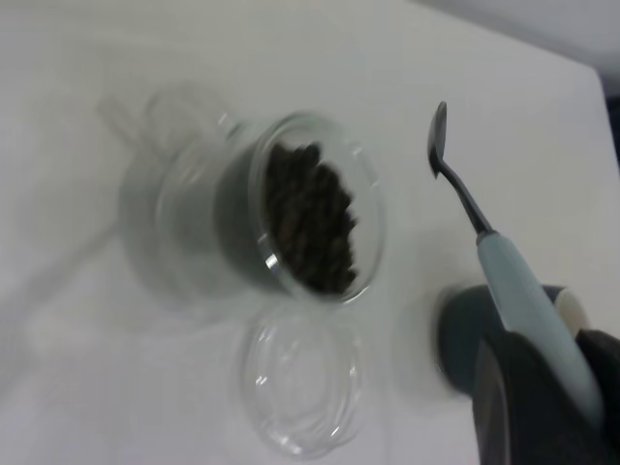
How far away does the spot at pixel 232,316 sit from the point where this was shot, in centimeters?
31.2 cm
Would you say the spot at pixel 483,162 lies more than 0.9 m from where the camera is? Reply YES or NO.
NO
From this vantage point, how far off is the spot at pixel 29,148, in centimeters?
24.8 cm
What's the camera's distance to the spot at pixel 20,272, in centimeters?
23.7 cm
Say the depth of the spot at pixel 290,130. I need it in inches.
10.1 in
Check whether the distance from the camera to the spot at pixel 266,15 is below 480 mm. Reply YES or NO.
YES
